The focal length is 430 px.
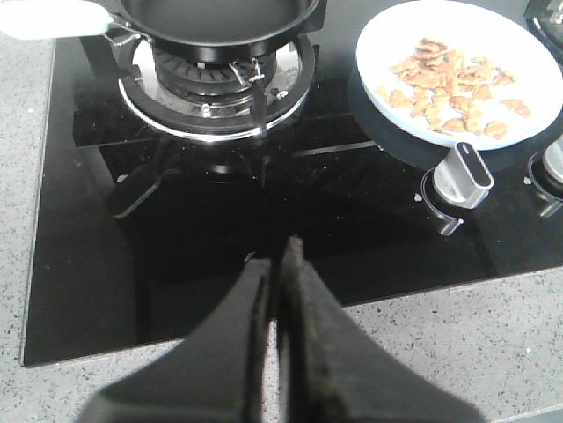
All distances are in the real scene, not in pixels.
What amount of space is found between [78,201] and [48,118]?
94mm

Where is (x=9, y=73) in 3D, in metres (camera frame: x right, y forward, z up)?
(-0.251, 0.399, 0.108)

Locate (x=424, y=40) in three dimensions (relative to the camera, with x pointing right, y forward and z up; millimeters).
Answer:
(140, 427, 148)

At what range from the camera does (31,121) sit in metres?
0.37

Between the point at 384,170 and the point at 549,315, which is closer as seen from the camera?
the point at 549,315

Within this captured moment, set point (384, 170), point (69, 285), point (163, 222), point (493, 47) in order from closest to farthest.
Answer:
point (69, 285), point (163, 222), point (384, 170), point (493, 47)

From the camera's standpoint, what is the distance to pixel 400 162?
0.36 metres

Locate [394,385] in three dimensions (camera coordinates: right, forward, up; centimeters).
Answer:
(1.6, 6.1, -2.7)

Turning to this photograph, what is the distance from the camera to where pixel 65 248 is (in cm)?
30.4

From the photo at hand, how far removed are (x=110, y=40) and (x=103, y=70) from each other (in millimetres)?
30

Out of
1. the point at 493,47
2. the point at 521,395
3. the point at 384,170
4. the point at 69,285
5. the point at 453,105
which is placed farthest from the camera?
the point at 493,47

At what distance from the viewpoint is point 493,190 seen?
34.6 cm

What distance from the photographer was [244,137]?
1.177 ft

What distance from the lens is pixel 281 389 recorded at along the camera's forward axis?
10.3cm

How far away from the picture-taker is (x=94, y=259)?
0.30 meters

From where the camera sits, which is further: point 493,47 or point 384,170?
point 493,47

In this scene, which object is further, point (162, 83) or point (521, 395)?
point (162, 83)

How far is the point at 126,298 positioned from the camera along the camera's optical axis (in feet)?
0.94

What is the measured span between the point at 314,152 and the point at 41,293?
0.22m

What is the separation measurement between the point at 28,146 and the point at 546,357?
1.344 feet

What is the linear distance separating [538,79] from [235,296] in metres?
0.40

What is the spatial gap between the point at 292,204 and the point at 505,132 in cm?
19.2

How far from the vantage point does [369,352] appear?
73 mm
